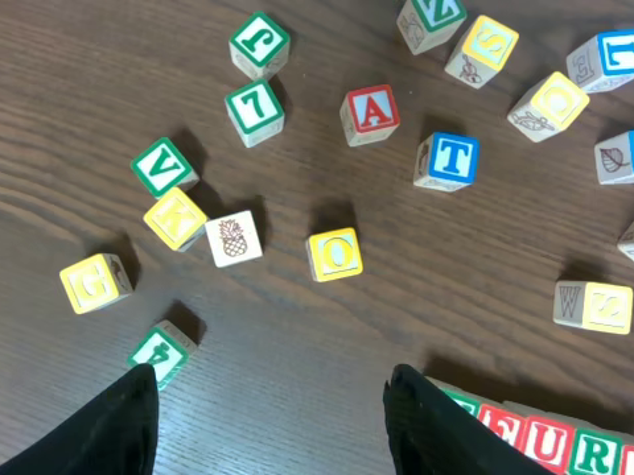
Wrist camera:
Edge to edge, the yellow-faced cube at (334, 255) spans 3.1 centimeters.
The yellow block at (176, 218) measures 3.0 centimeters across.
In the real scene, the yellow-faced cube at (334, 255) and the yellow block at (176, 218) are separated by 10.3 centimeters, point to point.
